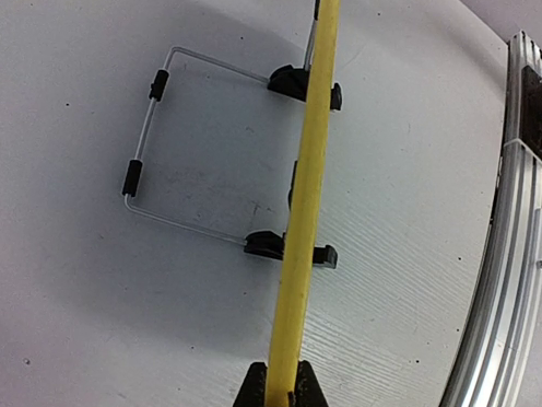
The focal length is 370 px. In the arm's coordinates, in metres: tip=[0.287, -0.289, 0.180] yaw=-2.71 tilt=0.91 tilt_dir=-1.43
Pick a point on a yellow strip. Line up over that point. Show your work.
Yellow strip: pixel (286, 339)
Spot straight below the gripper: (199, 349)
Offset right in the image ≈ -0.011 m (measured in the arm's xy plane; from this camera angle, the point appears right of the landing spot)
Offset up in the image ≈ 0.009 m
Image right, in the arm's axes = (cos(yaw), sin(yaw)) = (cos(-2.71), sin(-2.71)) = (-0.908, -0.418)
Image up, in the arm's axes = (-sin(yaw), cos(yaw)) = (0.418, -0.908)
Move = offset right × image right + offset up × image up = -0.011 × (-0.908, -0.418) + 0.009 × (0.418, -0.908) = (0.014, -0.004) m
Target = tip + move = (0.287, -0.289) + (0.014, -0.004) = (0.301, -0.293) m
Length of the move = √(0.014² + (-0.004)²) = 0.015 m
Lined up already (within 0.02 m)? 0.015 < 0.02, so yes
